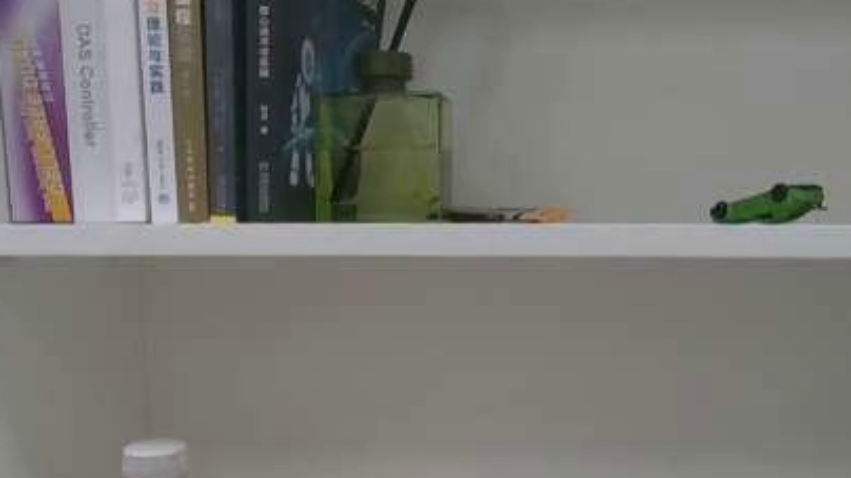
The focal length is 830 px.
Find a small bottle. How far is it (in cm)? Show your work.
Pixel: (384, 137)
Opposite edges: (317, 136), (449, 136)
Apparent size = 449 - 317 = 132 px
Physical size: about 9.2 cm
Distance = focal length * physical size / apparent size = 830 * 9.2 / 132 = 57.8 cm
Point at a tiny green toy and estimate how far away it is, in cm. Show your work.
Pixel: (782, 203)
Opposite edges: (714, 205), (824, 201)
Apparent size = sqrt((824 - 714)^2 + (205 - 201)^2) = 110 px
Physical size: about 7.7 cm
Distance = focal length * physical size / apparent size = 830 * 7.7 / 110 = 58.1 cm
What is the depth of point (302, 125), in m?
0.55
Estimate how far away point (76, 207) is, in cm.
53.6
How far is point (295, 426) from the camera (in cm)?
74.1
